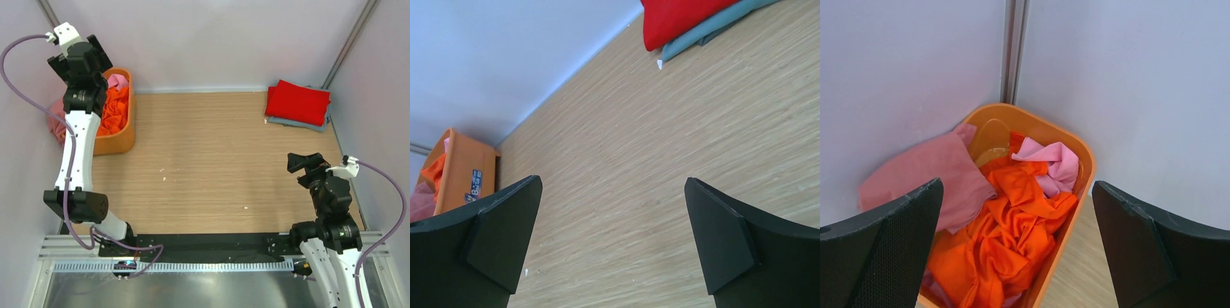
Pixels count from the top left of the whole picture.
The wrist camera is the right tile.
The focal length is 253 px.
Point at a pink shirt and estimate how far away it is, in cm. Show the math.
Position in the image: (1051, 163)
Opposite edges: (1027, 137), (1072, 187)
Apparent span = √((1072 - 1027)² + (187 - 137)²) = 67 px
Physical span ≈ 14.9 cm
Depth = focal length · physical span / apparent span = 253 · 14.9 / 67 = 56.3 cm
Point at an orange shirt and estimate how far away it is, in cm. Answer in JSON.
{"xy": [1013, 224], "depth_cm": 42.1}
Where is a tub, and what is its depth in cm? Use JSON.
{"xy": [999, 110], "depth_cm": 55.4}
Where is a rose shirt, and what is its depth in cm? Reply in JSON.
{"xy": [942, 172], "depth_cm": 44.1}
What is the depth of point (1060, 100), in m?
0.52
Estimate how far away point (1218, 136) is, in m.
0.38
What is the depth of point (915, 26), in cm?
29.2
